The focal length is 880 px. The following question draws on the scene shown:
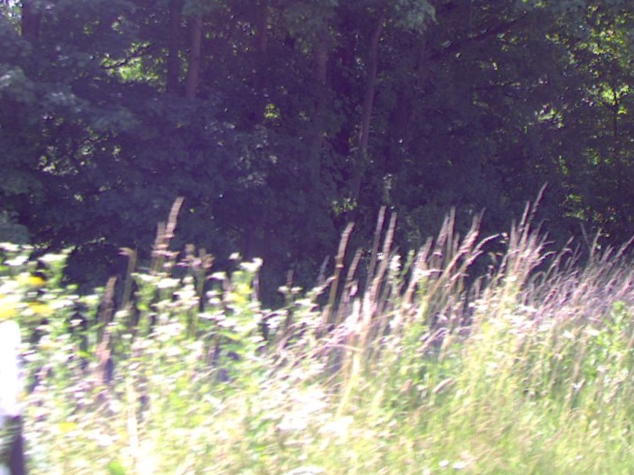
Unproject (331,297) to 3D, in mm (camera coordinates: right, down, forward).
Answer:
(176, 763, 11803)

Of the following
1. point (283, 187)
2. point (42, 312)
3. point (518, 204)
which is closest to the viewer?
point (42, 312)

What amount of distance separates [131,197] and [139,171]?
0.44 metres

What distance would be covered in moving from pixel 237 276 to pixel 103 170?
8.84 ft

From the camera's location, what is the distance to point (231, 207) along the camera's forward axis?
40.6 feet

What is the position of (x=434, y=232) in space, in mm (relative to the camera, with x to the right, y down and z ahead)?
(1857, -94, 14183)

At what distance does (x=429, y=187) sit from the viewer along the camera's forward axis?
57.9ft

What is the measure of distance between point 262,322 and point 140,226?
6.07 feet

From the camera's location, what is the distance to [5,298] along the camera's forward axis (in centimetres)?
909

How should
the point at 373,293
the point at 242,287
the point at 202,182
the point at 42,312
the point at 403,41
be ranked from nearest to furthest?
the point at 42,312
the point at 202,182
the point at 242,287
the point at 373,293
the point at 403,41

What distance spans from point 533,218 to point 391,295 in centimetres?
508

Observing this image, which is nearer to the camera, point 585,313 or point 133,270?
point 585,313

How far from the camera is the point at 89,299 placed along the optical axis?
9.59 metres

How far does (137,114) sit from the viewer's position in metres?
10.2

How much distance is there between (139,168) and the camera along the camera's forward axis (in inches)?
418

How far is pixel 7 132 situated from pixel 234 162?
2799 mm

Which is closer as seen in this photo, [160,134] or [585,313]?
[585,313]

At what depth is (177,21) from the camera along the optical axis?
39.9 feet

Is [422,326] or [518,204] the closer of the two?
[422,326]

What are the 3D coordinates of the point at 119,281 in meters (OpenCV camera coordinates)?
(-2.38, 0.51, 10.42)

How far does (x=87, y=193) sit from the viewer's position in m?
11.0

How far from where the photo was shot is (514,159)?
18.8m

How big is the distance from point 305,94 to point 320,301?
310 centimetres
